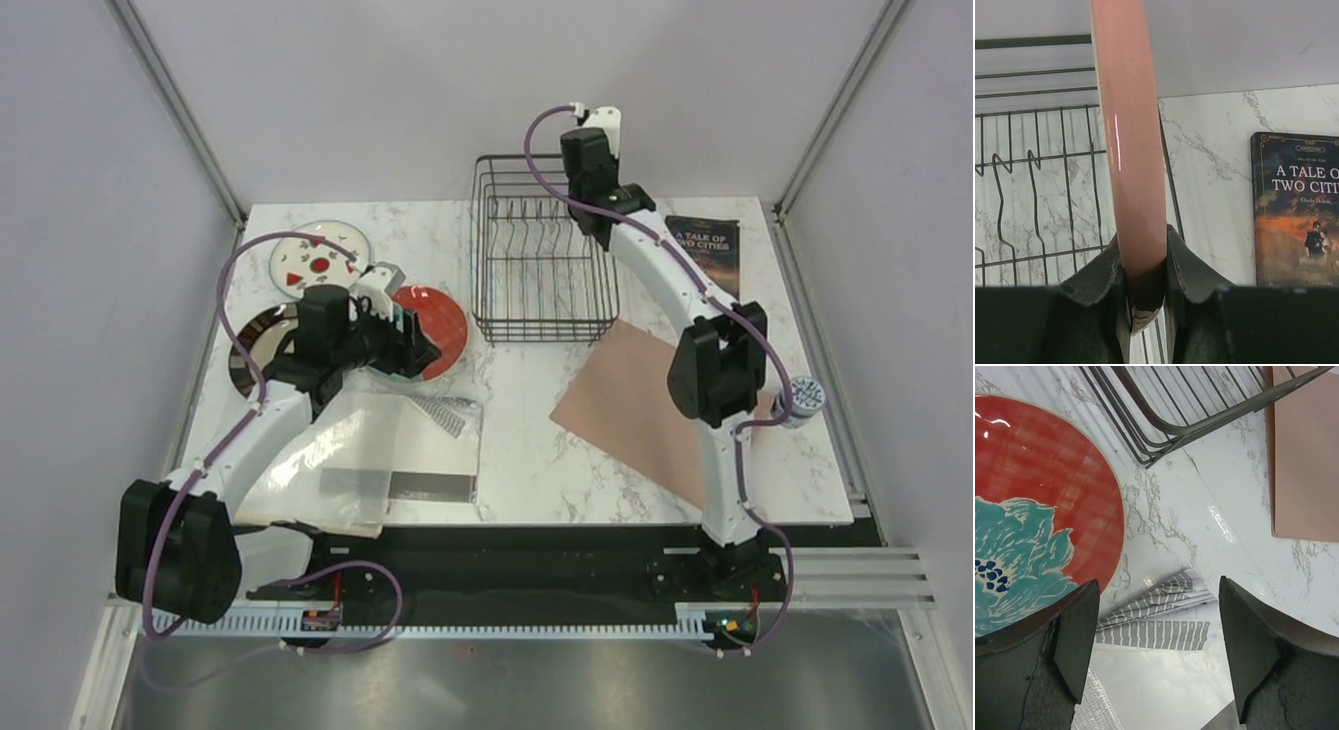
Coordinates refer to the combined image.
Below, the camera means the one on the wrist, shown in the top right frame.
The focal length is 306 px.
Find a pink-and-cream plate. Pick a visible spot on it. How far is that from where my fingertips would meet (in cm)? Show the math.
Where the fingertips would meet: pixel (1148, 230), depth ≈ 14.9 cm
Pink-and-cream plate: pixel (1125, 140), depth ≈ 8.1 cm
Forward = object depth - fingertip depth = 8.1 - 14.9 = -6.8 cm
Right of the fingertips ≈ -0.5 cm
Down from the fingertips ≈ -3.3 cm
Straight-line distance = √(forward² + right² + down²) = √((-6.8)² + (-0.5)² + (-3.3)²) = 7.6 cm
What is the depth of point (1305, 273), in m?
0.348
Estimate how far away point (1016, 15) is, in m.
0.251
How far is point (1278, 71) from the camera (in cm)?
39.4
